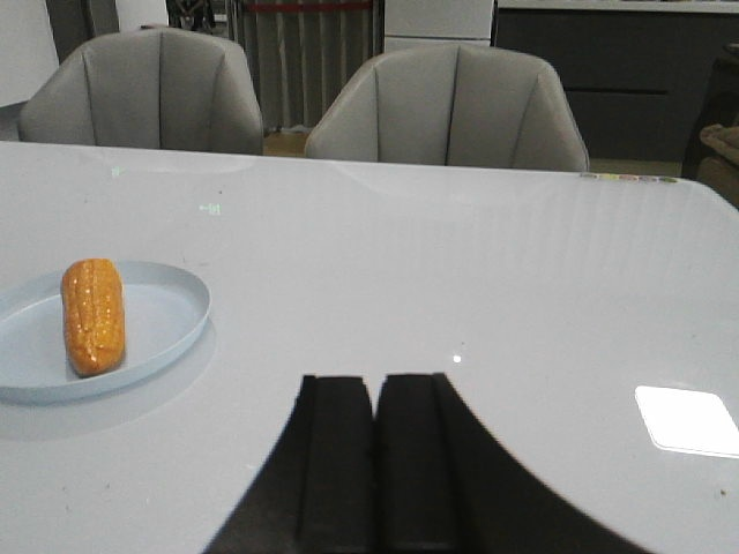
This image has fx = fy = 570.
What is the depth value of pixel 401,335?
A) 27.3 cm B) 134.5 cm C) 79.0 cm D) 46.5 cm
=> D
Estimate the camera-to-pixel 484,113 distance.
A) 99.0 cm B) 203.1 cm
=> A
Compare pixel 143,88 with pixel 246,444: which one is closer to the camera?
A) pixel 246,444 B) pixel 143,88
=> A
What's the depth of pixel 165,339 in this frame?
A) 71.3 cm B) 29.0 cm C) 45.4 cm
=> C
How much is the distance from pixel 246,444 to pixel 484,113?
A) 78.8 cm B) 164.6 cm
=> A
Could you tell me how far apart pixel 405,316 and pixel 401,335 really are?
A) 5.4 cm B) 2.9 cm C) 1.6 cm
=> B
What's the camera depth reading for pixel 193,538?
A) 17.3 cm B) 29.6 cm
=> B
